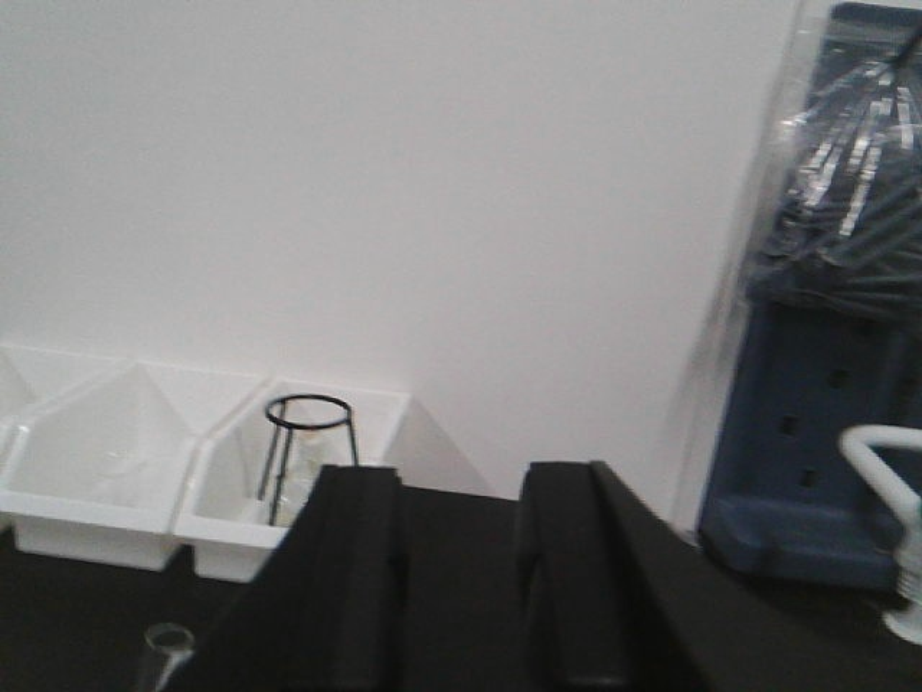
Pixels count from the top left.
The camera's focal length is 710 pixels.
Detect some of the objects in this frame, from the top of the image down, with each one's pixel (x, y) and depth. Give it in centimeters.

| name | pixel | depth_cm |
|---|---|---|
| clear plastic bag | [846, 232] | 63.5 |
| black wire stand | [275, 411] | 69.5 |
| clear plastic bag | [310, 450] | 68.3 |
| white plastic bin | [97, 473] | 72.8 |
| dark blue plastic crate | [781, 499] | 77.1 |
| white plastic bin | [221, 515] | 66.5 |

